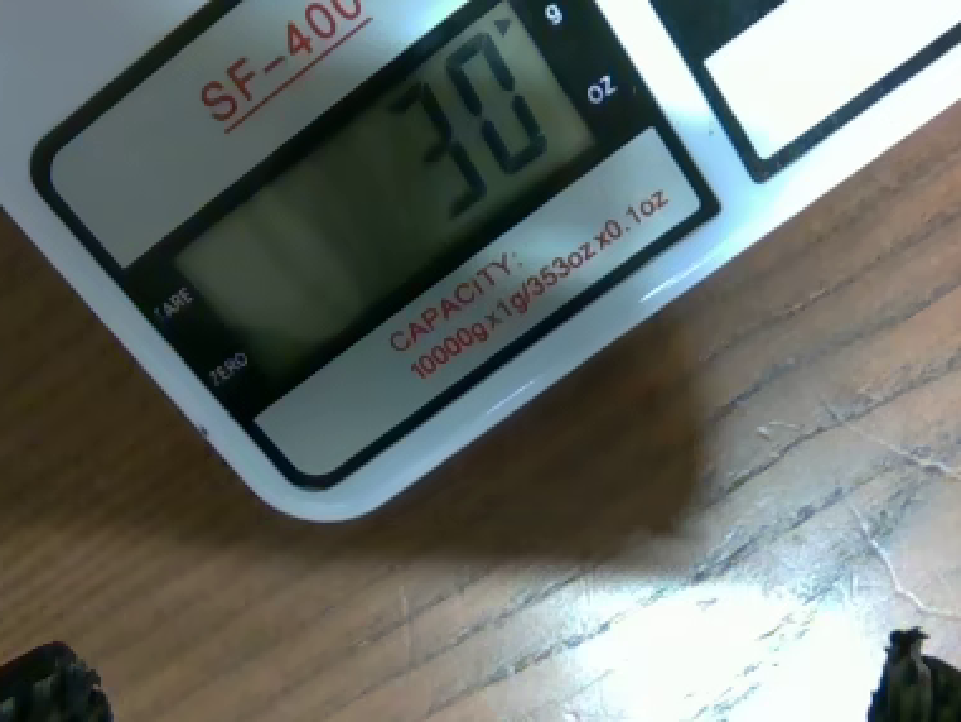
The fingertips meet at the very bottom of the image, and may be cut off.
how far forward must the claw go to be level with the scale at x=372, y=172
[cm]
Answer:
approx. 3.4 centimeters
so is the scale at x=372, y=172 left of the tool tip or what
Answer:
yes
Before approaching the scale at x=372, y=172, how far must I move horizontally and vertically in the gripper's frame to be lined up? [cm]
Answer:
1.4 centimeters left / 5.4 centimeters up
